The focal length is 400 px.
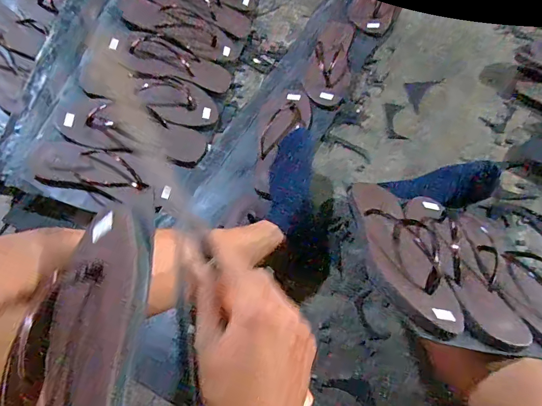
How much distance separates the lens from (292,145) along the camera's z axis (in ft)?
2.357

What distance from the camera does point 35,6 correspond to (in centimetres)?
77.2

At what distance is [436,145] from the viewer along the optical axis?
744mm

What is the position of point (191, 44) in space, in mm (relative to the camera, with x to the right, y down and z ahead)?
(-163, -324, 816)

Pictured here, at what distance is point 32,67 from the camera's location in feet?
2.413

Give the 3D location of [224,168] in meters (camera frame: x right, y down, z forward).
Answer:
(-0.082, -0.062, 0.712)

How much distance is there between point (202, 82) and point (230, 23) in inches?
7.08

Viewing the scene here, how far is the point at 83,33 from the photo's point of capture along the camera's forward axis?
2.508 ft

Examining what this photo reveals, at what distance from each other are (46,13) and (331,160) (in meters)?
0.614

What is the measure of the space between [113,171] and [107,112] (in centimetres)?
11.5

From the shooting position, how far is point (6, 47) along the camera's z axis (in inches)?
28.84

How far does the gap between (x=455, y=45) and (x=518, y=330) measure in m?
0.662

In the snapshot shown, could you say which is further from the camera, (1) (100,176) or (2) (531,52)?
(2) (531,52)

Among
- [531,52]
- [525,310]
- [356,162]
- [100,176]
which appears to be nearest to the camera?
[525,310]

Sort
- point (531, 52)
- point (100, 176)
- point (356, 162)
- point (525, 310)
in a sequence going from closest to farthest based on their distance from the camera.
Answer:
point (525, 310) → point (100, 176) → point (356, 162) → point (531, 52)

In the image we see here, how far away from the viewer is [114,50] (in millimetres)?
754

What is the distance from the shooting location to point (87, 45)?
2.463ft

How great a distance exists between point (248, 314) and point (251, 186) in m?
0.438

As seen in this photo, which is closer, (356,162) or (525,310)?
(525,310)

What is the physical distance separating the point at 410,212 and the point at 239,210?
27.2 cm

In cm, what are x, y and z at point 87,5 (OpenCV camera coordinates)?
(-36.4, -39.3, 79.5)

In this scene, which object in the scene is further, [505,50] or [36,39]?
[505,50]

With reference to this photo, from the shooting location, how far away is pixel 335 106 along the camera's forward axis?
776mm
